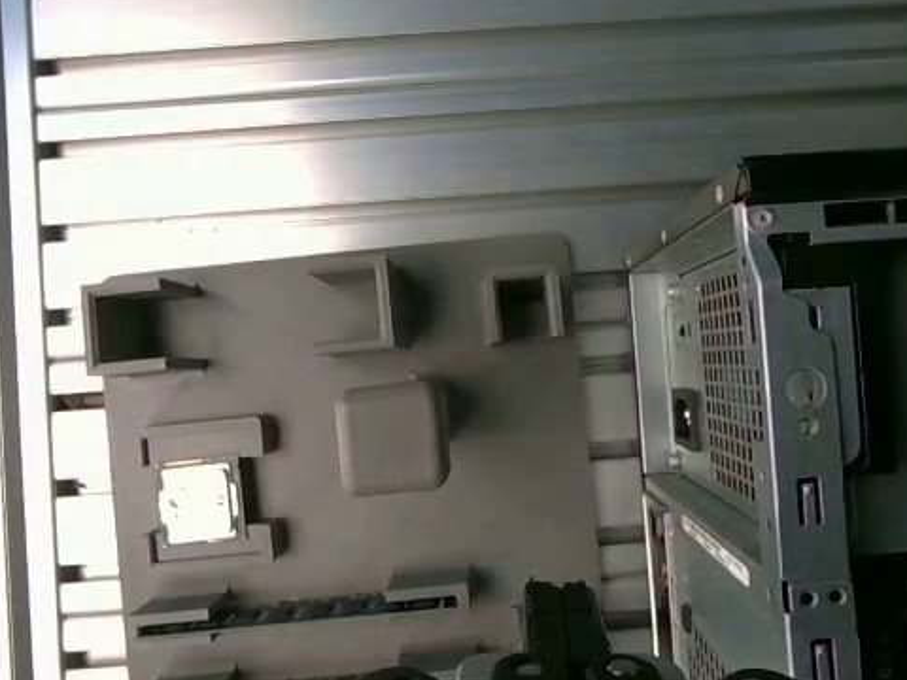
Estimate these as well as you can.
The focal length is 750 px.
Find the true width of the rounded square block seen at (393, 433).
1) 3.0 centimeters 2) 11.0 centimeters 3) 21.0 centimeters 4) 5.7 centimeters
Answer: 1)
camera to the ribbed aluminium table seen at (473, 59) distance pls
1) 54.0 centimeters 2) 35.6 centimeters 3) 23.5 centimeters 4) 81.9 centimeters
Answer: 2)
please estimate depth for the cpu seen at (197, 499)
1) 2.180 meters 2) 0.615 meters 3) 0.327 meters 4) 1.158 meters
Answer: 3)
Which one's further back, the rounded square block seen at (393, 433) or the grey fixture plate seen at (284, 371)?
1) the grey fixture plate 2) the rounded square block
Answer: 1)
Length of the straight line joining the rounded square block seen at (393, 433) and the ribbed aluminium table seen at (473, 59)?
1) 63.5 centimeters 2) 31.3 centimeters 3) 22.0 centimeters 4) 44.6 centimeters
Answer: 3)
